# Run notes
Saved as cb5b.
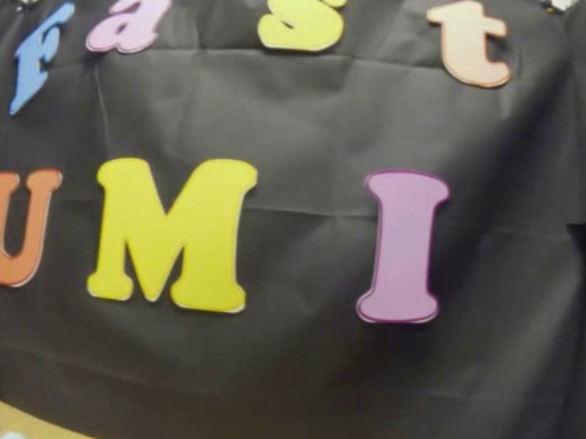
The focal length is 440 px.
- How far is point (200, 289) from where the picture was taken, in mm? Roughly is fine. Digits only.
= 763
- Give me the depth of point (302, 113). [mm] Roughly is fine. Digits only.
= 825
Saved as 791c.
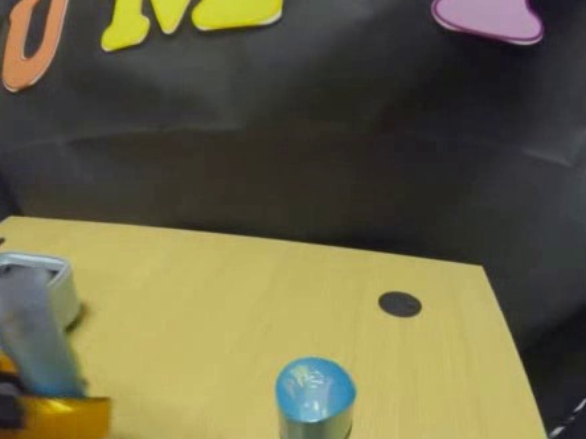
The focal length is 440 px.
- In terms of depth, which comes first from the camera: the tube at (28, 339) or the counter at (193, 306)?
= tube
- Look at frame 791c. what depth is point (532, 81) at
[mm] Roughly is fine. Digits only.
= 492
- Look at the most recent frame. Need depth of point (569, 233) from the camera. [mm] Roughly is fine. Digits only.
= 556
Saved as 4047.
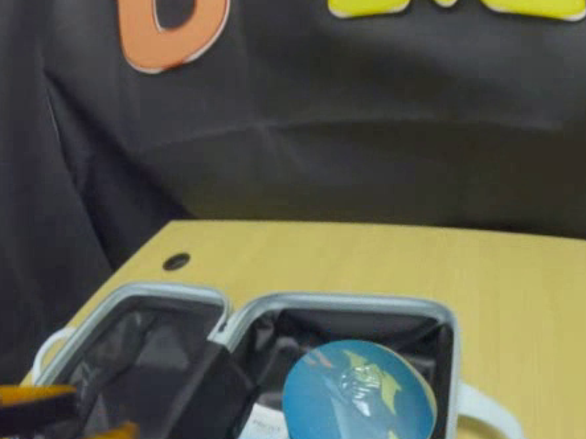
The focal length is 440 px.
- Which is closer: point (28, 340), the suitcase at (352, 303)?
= suitcase at (352, 303)
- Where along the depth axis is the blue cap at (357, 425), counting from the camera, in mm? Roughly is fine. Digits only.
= 78
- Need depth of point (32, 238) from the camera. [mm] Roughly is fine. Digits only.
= 847
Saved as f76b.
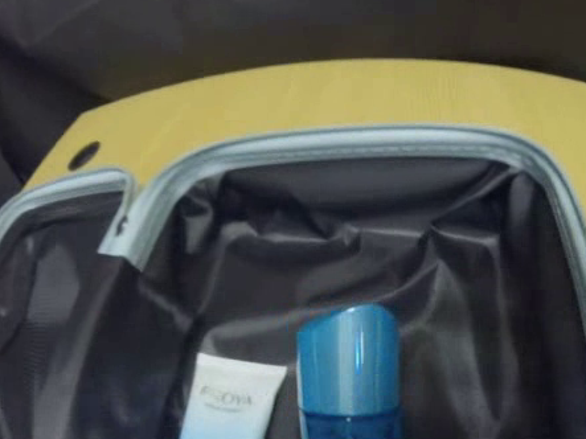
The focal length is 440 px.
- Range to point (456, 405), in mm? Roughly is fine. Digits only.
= 182
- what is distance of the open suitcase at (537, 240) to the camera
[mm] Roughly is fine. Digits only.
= 188
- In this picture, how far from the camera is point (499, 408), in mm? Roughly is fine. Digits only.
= 175
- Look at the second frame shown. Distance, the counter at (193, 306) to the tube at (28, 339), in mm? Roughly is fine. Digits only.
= 337
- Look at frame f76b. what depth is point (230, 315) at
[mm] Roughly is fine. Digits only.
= 248
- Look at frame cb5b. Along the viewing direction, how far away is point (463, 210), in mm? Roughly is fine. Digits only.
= 764
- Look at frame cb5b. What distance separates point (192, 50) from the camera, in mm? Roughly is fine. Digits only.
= 863
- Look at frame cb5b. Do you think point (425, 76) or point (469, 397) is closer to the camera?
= point (469, 397)
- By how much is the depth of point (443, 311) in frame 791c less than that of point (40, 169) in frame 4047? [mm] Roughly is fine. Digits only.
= 377
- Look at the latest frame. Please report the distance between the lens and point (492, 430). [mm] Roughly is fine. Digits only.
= 167
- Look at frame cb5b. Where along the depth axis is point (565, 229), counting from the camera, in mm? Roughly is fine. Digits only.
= 779
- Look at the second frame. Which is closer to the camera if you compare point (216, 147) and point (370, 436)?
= point (370, 436)
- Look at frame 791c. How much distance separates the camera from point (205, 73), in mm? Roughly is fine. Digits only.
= 603
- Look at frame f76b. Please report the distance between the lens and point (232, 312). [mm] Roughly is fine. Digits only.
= 248
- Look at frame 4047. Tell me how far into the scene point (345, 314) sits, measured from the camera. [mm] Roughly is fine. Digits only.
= 393
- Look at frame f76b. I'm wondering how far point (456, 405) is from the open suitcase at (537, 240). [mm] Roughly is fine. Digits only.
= 110
